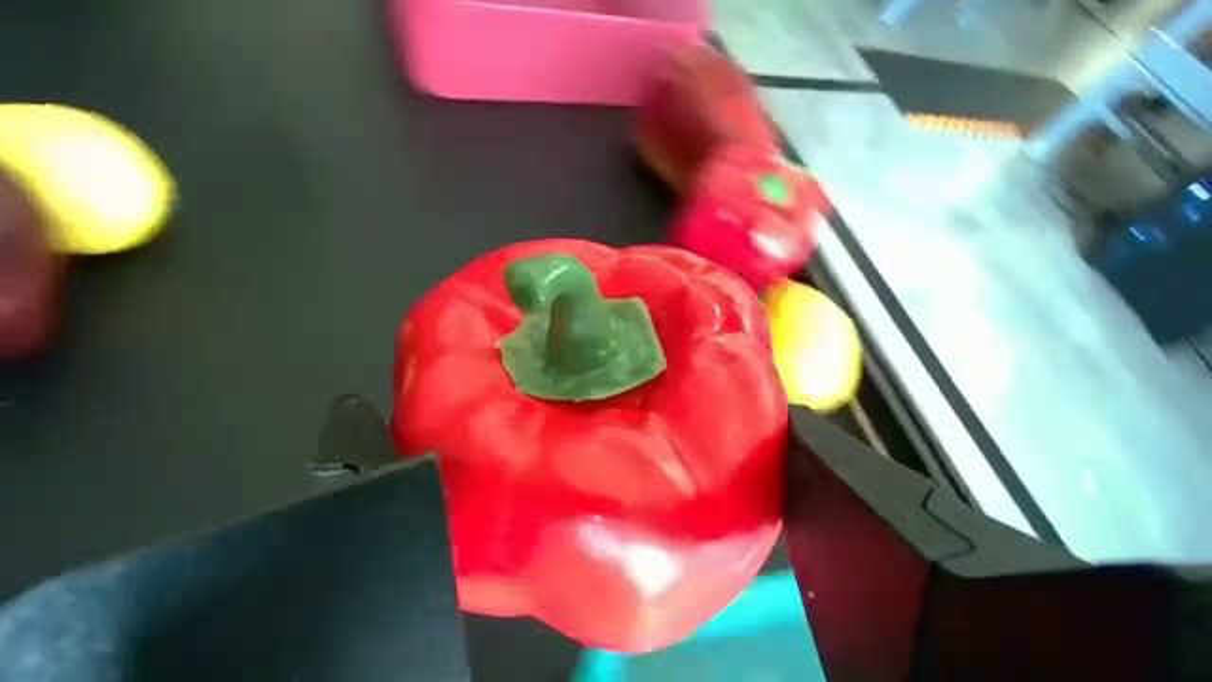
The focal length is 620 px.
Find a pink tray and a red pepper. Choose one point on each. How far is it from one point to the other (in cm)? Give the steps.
Pink tray: pixel (519, 50), depth ≈ 35.5 cm
Red pepper: pixel (591, 404), depth ≈ 9.7 cm
Offset in the image plane ≈ 18.3 cm
Depth offset = 35.5 − 9.7 = 25.8 cm
Straight-line distance = √(offset in the image plane² + depth offset²) = √(18.3² + 25.8²) = 31.6 cm
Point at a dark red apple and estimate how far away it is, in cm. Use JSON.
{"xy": [31, 264], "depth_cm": 19.5}
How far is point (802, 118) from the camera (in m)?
2.148
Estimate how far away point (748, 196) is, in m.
0.306
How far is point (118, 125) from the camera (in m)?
0.287
